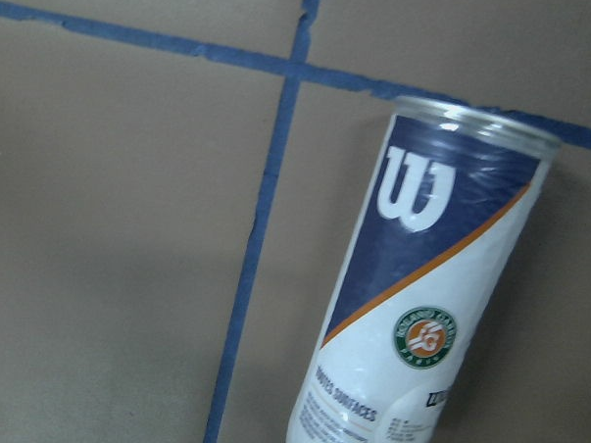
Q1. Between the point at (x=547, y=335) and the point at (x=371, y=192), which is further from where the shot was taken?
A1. point at (x=547, y=335)

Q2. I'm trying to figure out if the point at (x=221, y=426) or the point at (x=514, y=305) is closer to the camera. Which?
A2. point at (x=514, y=305)

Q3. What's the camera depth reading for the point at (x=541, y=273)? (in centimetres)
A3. 25.2

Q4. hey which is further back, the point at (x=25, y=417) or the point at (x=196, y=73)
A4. point at (x=25, y=417)

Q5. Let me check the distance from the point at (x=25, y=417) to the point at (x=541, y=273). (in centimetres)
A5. 39.0

